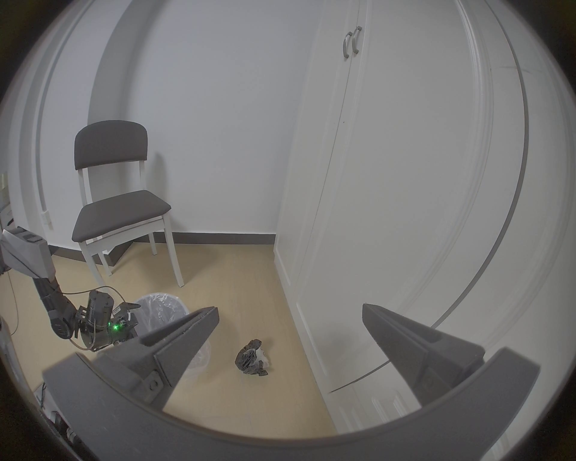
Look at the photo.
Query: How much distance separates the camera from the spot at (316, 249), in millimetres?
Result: ~481 mm
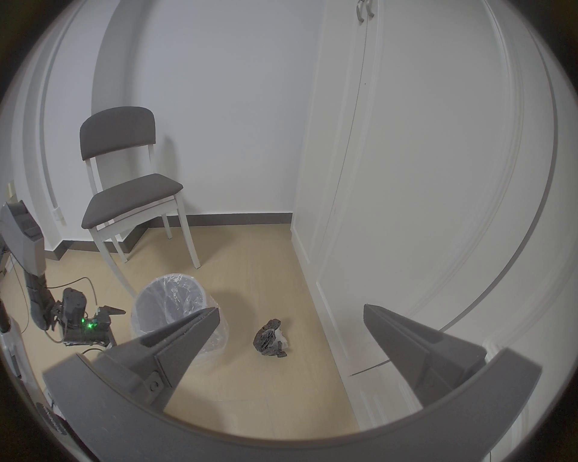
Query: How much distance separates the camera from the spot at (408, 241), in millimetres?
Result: ~220 mm
